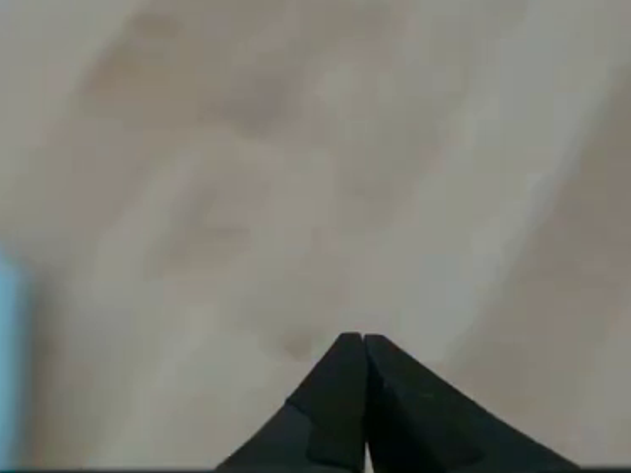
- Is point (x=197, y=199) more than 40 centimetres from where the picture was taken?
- No.
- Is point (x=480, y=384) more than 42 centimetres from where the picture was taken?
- No.
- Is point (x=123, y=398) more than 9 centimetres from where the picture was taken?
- Yes.
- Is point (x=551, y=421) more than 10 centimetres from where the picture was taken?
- Yes.
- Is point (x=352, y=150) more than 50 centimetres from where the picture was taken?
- No.
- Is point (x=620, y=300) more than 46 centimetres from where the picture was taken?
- No.
